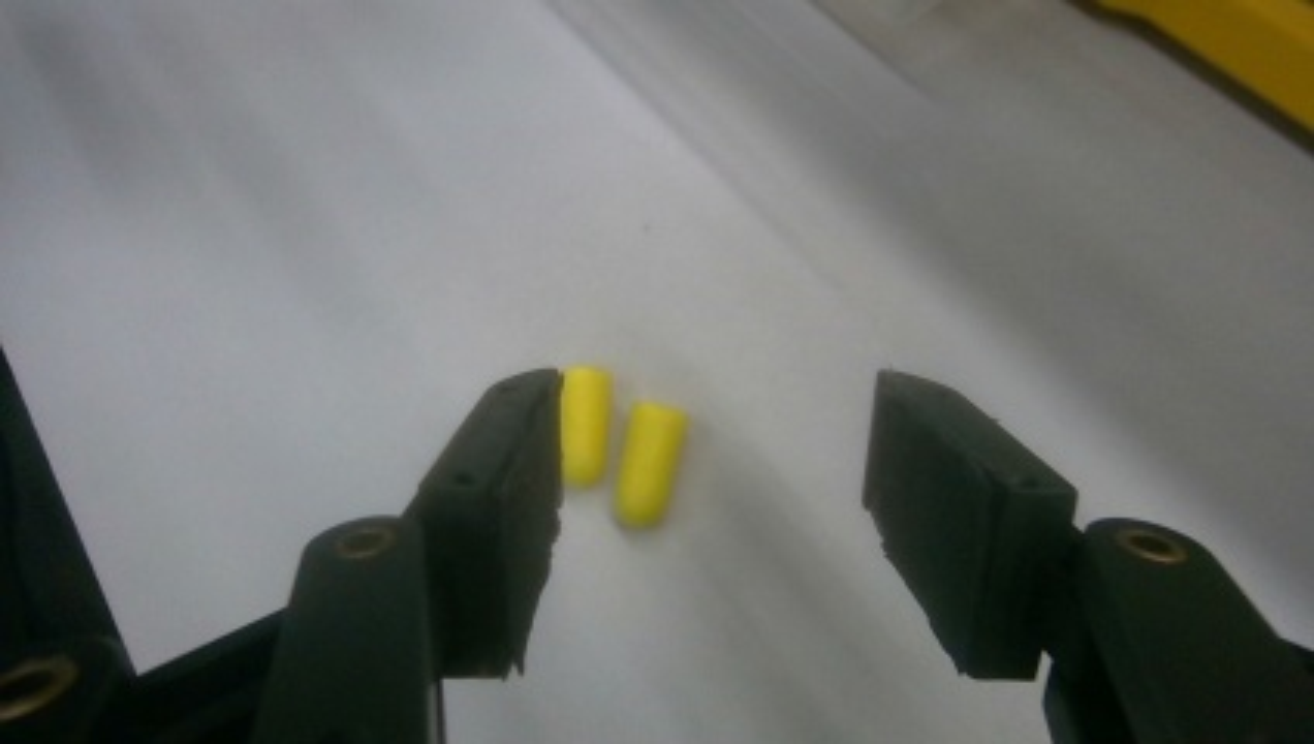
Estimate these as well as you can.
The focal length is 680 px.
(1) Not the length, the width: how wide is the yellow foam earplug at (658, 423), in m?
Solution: 0.011 m.
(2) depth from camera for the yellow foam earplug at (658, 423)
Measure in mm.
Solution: 144 mm.
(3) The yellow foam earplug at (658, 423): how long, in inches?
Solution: 1.0 in.
